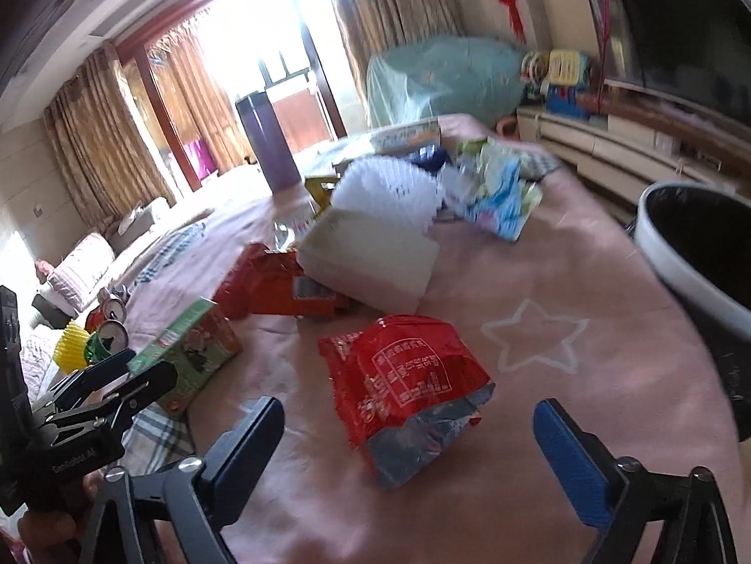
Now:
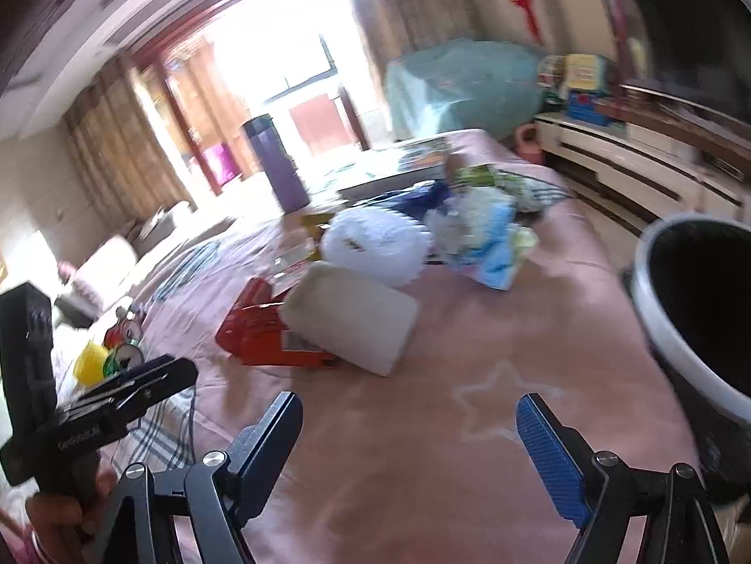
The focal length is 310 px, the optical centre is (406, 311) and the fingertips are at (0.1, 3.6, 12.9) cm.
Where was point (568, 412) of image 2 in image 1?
[596, 339]
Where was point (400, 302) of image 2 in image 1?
[422, 242]
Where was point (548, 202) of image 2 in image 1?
[545, 171]
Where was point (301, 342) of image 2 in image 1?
[315, 289]
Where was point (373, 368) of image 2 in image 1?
[396, 309]
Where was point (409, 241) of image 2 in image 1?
[423, 190]
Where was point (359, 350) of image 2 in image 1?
[381, 291]
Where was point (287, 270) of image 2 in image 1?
[289, 231]
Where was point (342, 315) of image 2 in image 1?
[364, 255]
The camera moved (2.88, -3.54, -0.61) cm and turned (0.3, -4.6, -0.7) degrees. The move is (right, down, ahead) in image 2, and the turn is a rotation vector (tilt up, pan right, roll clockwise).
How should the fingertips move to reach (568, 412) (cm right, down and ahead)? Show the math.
In image 1: (596, 339)
Lens distortion: too large to triangulate
Depth ~ 13.9 cm
Right of the camera ~ 8.4 cm
Down from the camera ~ 5.3 cm
From the fingertips = (right, down, depth) - fingertips = (8.4, 5.3, 13.9) - (0.1, 3.6, 12.9) = (8.3, 1.7, 1.0) cm
Between the fingers? no
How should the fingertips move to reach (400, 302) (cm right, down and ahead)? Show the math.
In image 1: (422, 242)
Lens distortion: small
Without the rotation = (422, 242) rotated by (-0.3, 4.6, 0.7) degrees = (448, 244)
Shift in y = 244 - 302 = -58 px
Pixels from centre = 244 - 311 = -67 px
Depth = (focal length * move down - pixels from centre * move ahead) / shift = (310 * (-3.54) - (-67) * (-0.61)) / (-58) = (-1097.4 - 40.87) / (-58) = -1138.27 / (-58) = 19.6 cm
Right of the camera = (x - centre x) * depth / focal length = (400 - 406) * 19.6 / 310 = -0.4 cm
Down from the camera = (y - centre y) * depth / focal length = (302 - 311) * 19.6 / 310 = -0.6 cm
From the fingertips = (right, down, depth) - fingertips = (-0.4, -0.6, 19.6) - (0.1, 3.6, 12.9) = (-0.5, -4.2, 6.7) cm
Between the fingers? no
